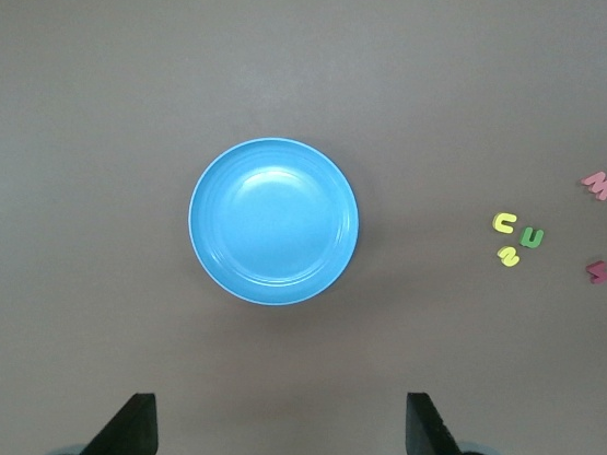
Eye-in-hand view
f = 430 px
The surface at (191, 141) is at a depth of 50.4cm.
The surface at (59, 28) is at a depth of 48.5cm.
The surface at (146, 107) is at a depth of 49.8cm.
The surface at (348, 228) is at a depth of 49.9cm.
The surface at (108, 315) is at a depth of 54.2cm.
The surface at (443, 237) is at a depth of 51.9cm.
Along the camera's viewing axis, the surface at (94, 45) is 48.7cm out.
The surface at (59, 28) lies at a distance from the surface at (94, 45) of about 4.1cm.
